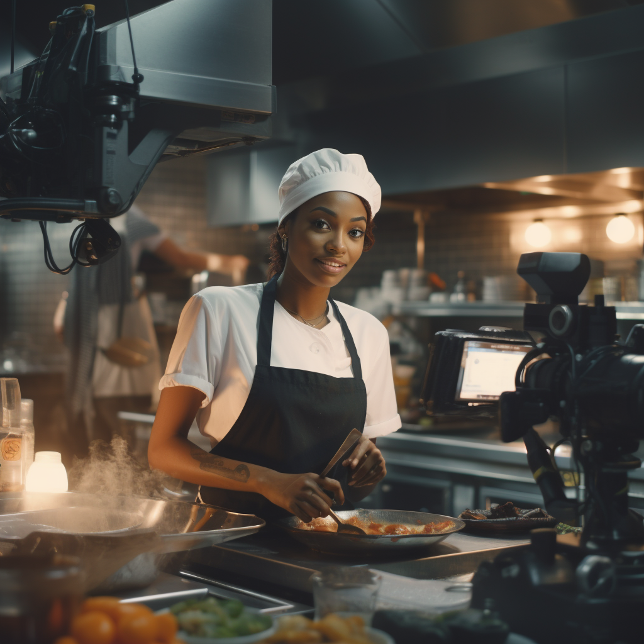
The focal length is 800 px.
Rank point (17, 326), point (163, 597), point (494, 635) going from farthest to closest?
point (17, 326)
point (163, 597)
point (494, 635)

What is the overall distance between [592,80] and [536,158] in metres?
0.37

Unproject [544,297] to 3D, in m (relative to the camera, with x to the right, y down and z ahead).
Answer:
(0.35, -0.04, 1.26)

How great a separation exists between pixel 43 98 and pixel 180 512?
732 millimetres

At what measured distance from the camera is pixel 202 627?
3.07 feet

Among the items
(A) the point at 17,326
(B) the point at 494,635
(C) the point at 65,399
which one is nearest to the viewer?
(B) the point at 494,635

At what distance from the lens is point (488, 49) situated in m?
3.18

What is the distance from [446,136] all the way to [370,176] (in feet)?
6.66

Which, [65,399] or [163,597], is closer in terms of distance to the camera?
[163,597]

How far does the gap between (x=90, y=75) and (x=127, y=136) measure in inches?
4.4

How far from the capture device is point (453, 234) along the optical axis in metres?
4.64

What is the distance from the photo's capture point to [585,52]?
10.5 ft

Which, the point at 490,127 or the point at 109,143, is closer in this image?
the point at 109,143

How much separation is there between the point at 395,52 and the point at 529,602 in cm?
268

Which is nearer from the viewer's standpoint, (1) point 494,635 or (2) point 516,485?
(1) point 494,635

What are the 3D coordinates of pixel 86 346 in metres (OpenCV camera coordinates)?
(-1.24, 0.13, 4.24)

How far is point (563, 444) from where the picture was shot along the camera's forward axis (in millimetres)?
3334

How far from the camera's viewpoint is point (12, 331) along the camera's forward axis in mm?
6180

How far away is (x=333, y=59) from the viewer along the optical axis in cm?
338

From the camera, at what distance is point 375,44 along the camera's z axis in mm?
3266

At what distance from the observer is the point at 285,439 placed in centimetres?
171

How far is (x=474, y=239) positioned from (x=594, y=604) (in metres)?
3.67

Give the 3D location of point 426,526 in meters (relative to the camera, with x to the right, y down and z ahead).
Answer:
(0.19, 0.37, 1.45)
